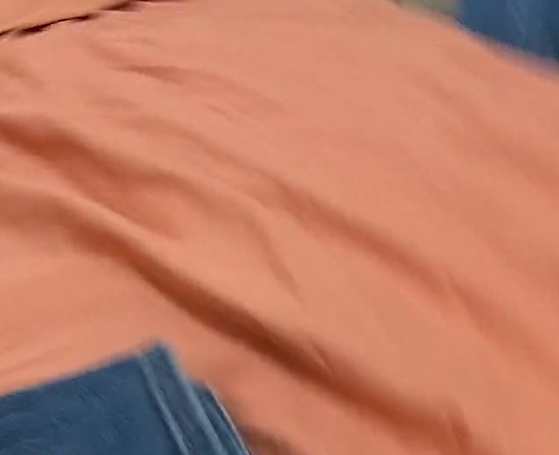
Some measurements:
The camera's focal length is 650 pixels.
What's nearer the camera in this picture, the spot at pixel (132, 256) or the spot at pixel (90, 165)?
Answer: the spot at pixel (132, 256)
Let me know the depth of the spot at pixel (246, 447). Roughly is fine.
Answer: about 10 inches
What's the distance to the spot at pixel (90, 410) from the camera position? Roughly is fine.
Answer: about 10 inches
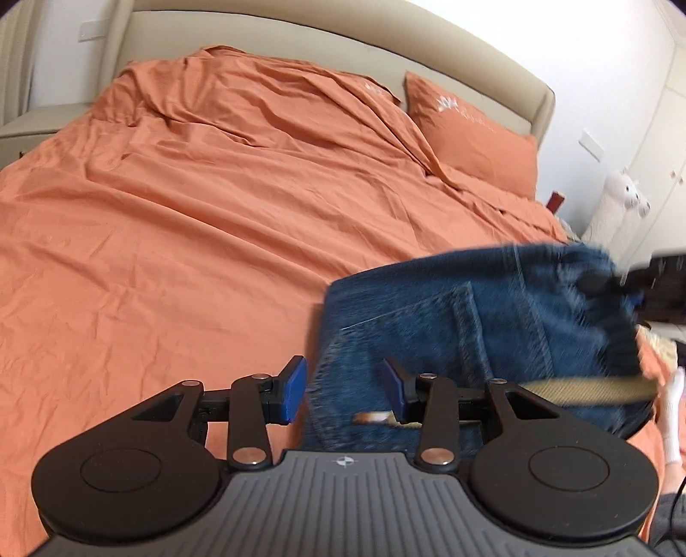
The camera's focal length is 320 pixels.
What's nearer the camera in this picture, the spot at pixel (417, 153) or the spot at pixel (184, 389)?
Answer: the spot at pixel (184, 389)
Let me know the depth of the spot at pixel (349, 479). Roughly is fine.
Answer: about 2 inches
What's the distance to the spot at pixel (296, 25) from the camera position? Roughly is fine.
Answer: about 33 inches
